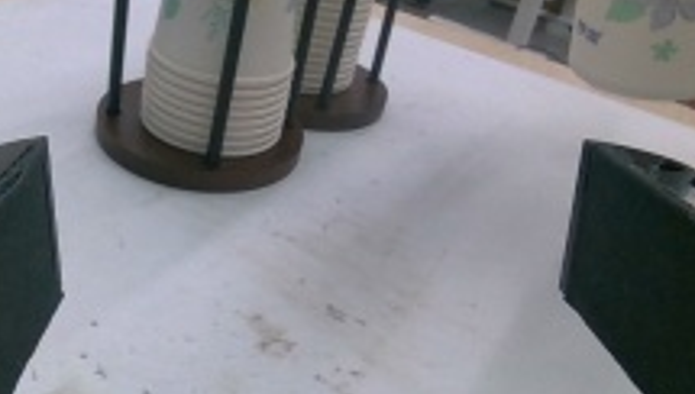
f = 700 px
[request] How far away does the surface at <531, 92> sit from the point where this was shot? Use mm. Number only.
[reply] 548
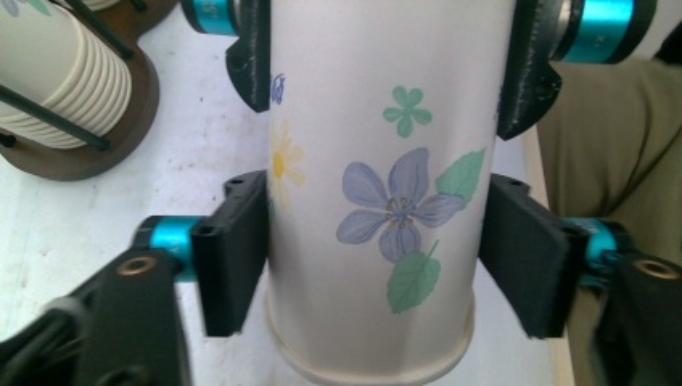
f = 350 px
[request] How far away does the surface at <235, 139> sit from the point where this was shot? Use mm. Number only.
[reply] 219
